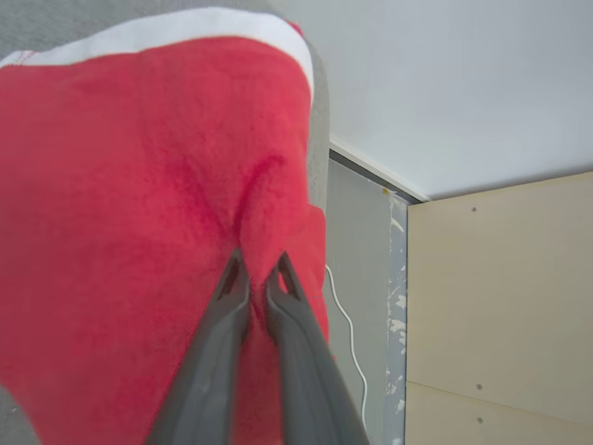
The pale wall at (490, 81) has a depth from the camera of 58 centimeters.
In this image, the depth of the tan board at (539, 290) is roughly 80 centimeters.
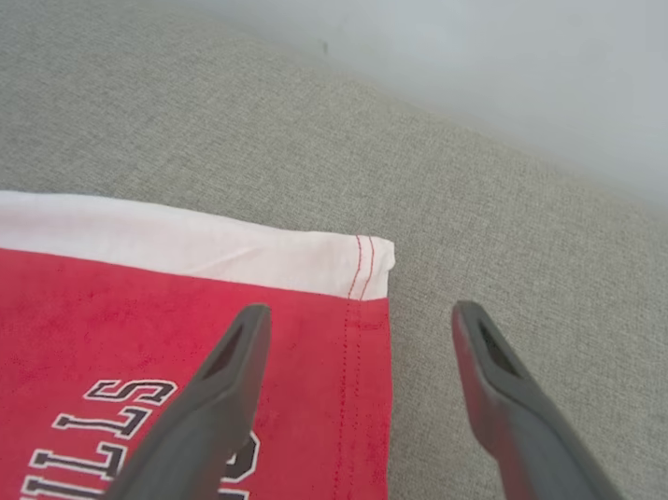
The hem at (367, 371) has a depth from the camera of 17 centimeters.
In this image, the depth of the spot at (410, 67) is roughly 41 centimeters.
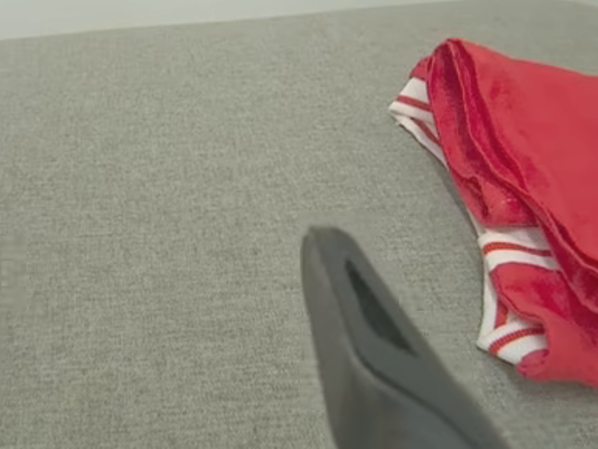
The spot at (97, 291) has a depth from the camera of 26 centimeters.
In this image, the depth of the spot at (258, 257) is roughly 28 centimeters.
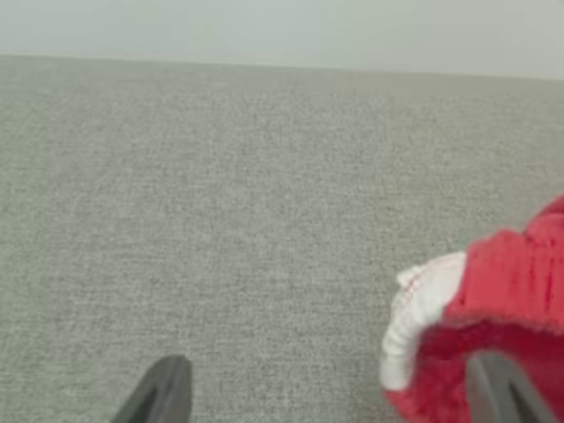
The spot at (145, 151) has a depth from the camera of 27 centimeters.
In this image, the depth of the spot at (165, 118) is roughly 29 centimeters.
